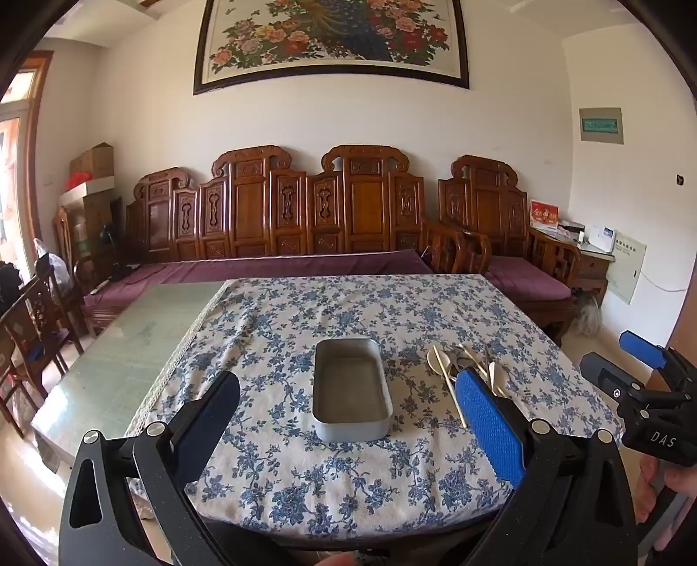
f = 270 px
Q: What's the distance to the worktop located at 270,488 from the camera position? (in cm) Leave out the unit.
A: 29.4
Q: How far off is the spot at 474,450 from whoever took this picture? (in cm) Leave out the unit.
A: 34.1
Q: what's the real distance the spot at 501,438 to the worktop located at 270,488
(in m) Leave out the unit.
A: 0.353
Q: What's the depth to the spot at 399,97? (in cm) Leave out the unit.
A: 129.6
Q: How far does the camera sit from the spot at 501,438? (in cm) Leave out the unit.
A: 7.2
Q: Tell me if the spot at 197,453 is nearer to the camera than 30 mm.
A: no
